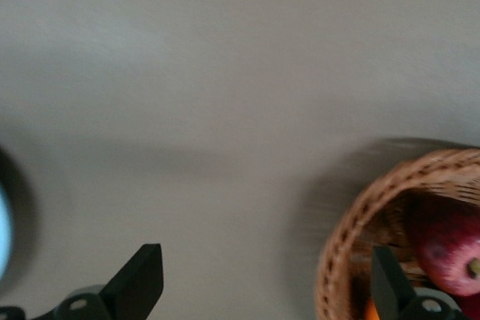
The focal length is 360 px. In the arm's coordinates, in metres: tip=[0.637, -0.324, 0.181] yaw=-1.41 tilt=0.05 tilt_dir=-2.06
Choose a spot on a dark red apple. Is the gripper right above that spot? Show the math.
Dark red apple: pixel (462, 244)
Going straight down, the gripper lands at: (271, 174)
Error right in the picture ≈ 0.144 m
Error up in the picture ≈ -0.039 m
Picture right, in the arm's axes = (cos(yaw), sin(yaw)) = (cos(-1.41), sin(-1.41)) = (0.160, -0.987)
Picture up, in the arm's axes = (-sin(yaw), cos(yaw)) = (0.987, 0.160)
Move = error right × picture right + error up × picture up = 0.144 × (0.160, -0.987) + (-0.039) × (0.987, 0.160) = (-0.015, -0.148) m
Target = tip + move = (0.637, -0.324) + (-0.015, -0.148) = (0.622, -0.472) m
Distance to move = √((-0.015)² + (-0.148)²) = 0.149 m
Lined up (within 0.02 m)? 0.149 ≥ 0.02, so no
